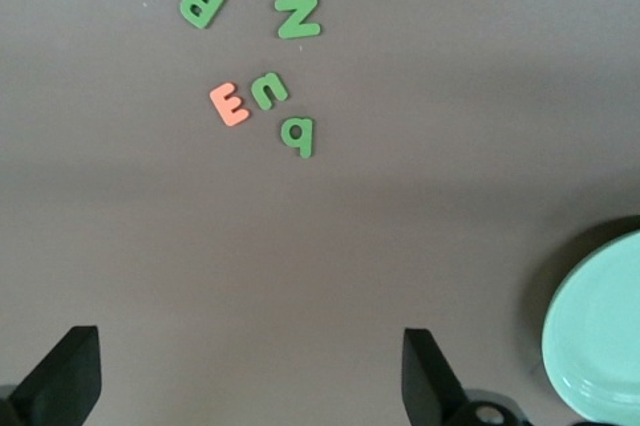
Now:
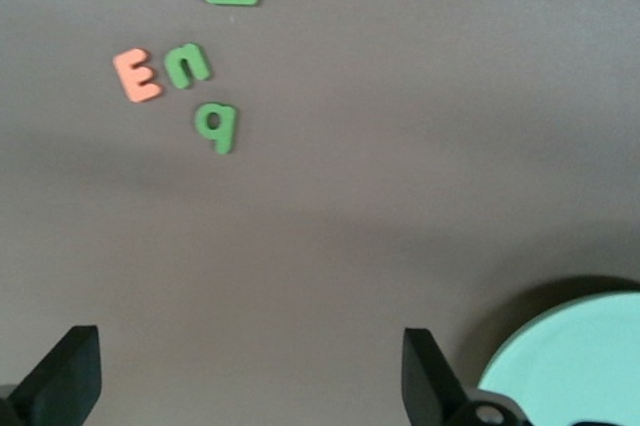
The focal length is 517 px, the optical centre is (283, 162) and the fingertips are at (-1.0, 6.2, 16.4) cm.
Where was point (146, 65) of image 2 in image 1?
[236, 95]
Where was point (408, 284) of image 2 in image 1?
[472, 245]
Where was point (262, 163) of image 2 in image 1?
[339, 161]
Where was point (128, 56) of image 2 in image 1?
[220, 90]
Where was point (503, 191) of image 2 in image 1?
[543, 155]
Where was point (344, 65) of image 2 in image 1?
[397, 71]
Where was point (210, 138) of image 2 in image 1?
[294, 146]
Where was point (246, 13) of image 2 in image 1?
[312, 42]
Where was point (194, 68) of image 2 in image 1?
[275, 91]
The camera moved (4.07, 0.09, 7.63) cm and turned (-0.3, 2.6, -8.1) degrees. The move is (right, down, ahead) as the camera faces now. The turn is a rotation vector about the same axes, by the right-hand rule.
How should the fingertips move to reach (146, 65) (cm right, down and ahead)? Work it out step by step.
In image 1: (236, 95)
Lens distortion: small
With the camera's turn undone = (236, 95) rotated by (0.3, -2.6, 8.1) degrees = (222, 84)
Parallax in x = 222 - 146 = 76 px
Pixels from centre = 222 - 283 = -61 px
Depth = (focal length · move right - pixels from centre · move ahead) / parallax = (517 · 4.07 - (-61) · 7.63) / 76 = (2104.19 - (-465.43)) / 76 = 2569.62 / 76 = 33.8 cm
Right of the camera = (x - centre x) · depth / focal length = (146 - 283) · 33.8 / 517 = -9.0 cm
Down from the camera = (y - centre y) · depth / focal length = (65 - 162) · 33.8 / 517 = -6.3 cm
From the fingertips = (right, down, depth) - fingertips = (-9.0, -6.3, 33.8) - (-1.0, 6.2, 16.4) = (-8.0, -12.5, 17.4) cm
Would closing now pinch that exact spot? no
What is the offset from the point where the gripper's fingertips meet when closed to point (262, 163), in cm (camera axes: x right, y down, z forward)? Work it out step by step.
In image 1: (339, 161)
Lens distortion: small
With the camera's turn undone = (339, 161) rotated by (0.3, -2.6, 8.1) degrees = (315, 165)
Parallax in x = 315 - 262 = 53 px
Pixels from centre = 315 - 283 = 32 px
Depth = (focal length · move right - pixels from centre · move ahead) / parallax = (517 · 4.07 - 32 · 7.63) / 53 = (2104.19 - 244.16) / 53 = 1860.03 / 53 = 35.1 cm
Right of the camera = (x - centre x) · depth / focal length = (262 - 283) · 35.1 / 517 = -1.4 cm
Down from the camera = (y - centre y) · depth / focal length = (163 - 162) · 35.1 / 517 = 0.1 cm
From the fingertips = (right, down, depth) - fingertips = (-1.4, 0.1, 35.1) - (-1.0, 6.2, 16.4) = (-0.4, -6.1, 18.7) cm
Would closing now pinch that exact spot? no
